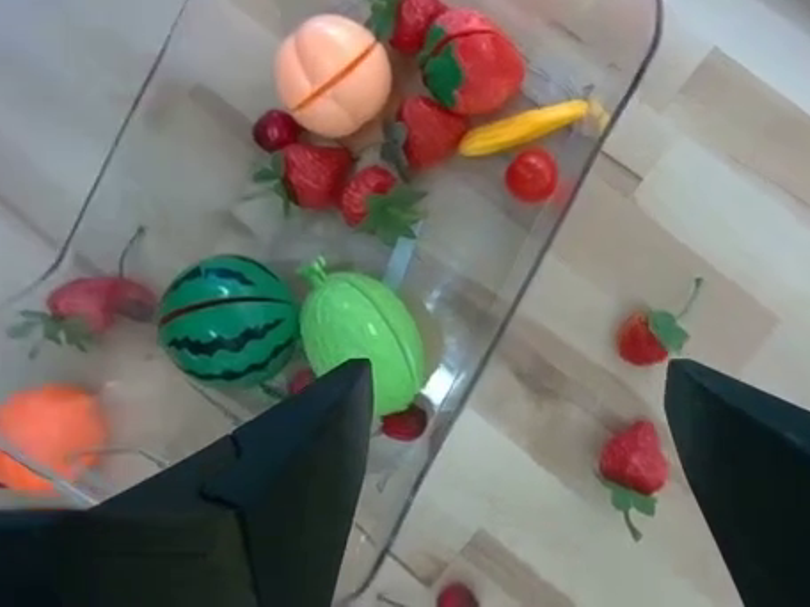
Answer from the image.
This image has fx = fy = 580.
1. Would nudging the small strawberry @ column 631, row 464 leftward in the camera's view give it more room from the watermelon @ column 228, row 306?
no
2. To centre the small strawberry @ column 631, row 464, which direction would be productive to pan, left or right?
right
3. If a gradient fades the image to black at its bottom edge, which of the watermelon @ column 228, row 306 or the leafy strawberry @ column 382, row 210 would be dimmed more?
the watermelon
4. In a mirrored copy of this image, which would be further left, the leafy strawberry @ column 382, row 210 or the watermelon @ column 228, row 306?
the leafy strawberry
